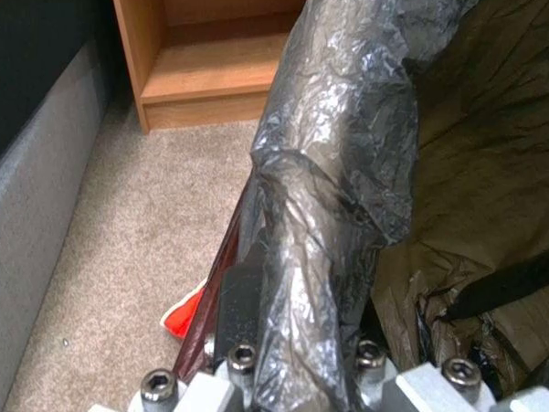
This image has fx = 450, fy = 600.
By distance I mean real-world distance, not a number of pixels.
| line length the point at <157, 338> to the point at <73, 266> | 19.8 centimeters |
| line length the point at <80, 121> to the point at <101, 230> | 14.9 centimeters |
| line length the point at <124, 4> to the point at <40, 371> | 51.7 centimeters |
